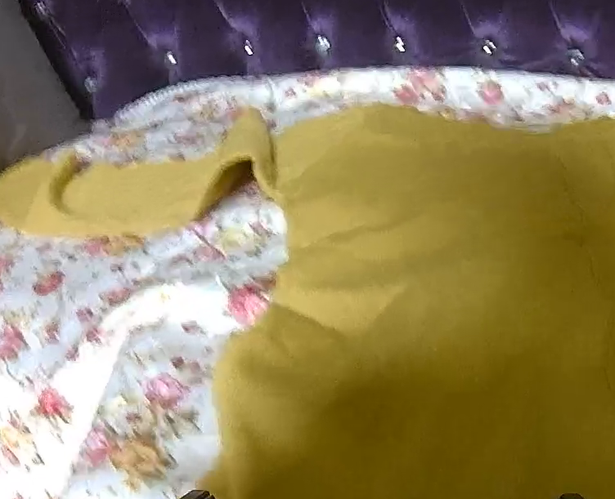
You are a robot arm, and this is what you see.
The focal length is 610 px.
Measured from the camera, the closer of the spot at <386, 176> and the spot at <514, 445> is the spot at <514, 445>.
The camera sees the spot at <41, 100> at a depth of 60.5 cm.
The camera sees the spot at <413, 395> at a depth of 25.2 cm.
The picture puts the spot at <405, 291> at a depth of 31.4 cm.
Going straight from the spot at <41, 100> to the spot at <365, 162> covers 37.9 cm.
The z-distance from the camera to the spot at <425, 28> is 64.5 cm.
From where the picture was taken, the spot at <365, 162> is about 45.1 cm away.
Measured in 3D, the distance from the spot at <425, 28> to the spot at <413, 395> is 50.9 cm.
